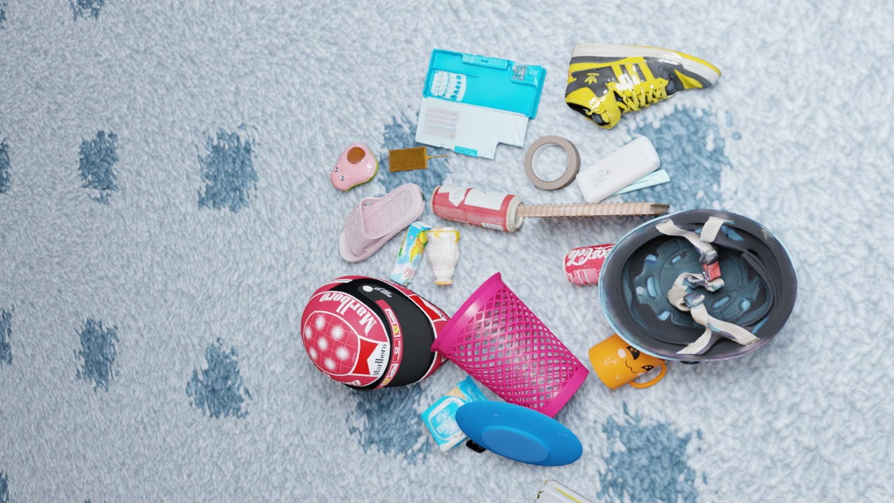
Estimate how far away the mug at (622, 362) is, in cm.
105.7
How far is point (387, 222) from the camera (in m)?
1.23
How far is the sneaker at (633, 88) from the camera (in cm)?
102.2
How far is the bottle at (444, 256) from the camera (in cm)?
121.2
